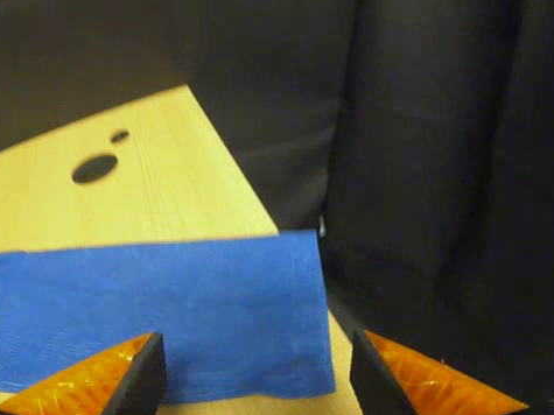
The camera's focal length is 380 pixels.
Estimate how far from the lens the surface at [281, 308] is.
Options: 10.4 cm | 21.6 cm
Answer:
21.6 cm
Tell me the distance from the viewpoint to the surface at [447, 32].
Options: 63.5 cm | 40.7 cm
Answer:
40.7 cm
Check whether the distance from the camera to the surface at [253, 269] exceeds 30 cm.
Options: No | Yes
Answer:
No
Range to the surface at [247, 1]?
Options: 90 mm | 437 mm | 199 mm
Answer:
437 mm
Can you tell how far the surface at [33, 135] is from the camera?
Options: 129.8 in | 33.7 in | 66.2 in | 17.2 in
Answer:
17.2 in
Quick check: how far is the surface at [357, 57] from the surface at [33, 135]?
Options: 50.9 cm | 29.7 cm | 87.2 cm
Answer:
50.9 cm
